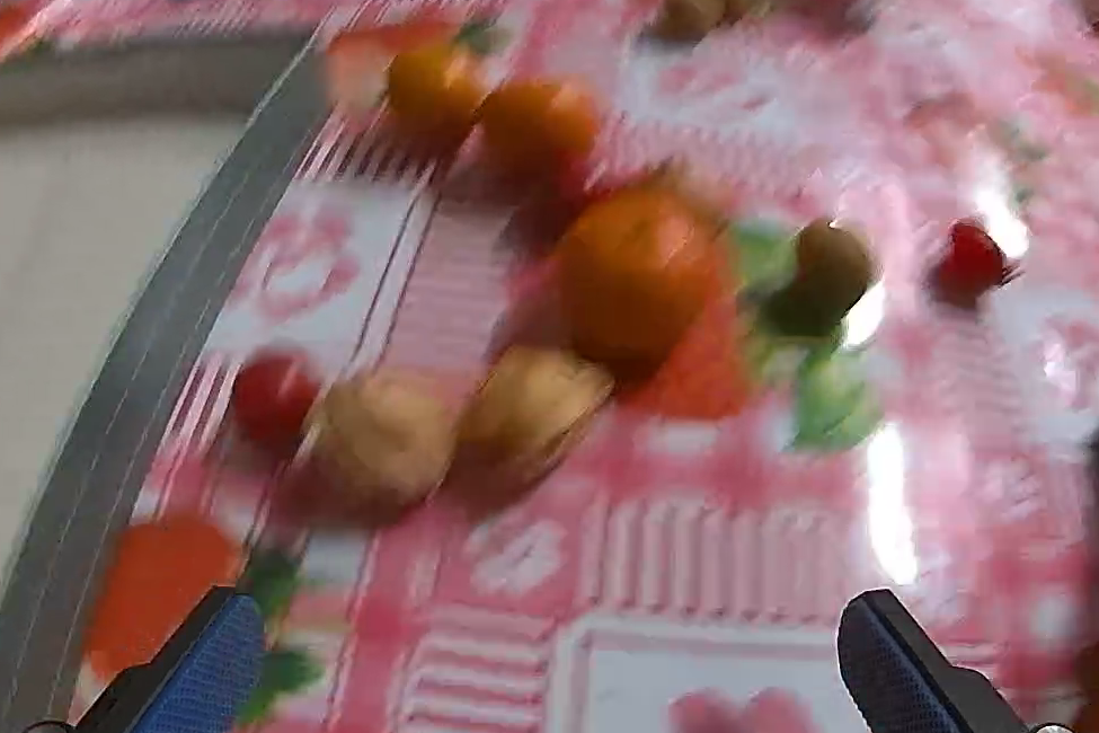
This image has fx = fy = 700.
Which edge should a side-to-side scan start from, right or left, if the small red tomato @ (275, 388) is meant to come ahead of the smaller orange fruit @ (539, 129)?
Answer: left
Seen from the camera, which direction should I sweep my arm to get from the small red tomato @ (275, 388) over to the smaller orange fruit @ (539, 129): left or right?
Answer: right
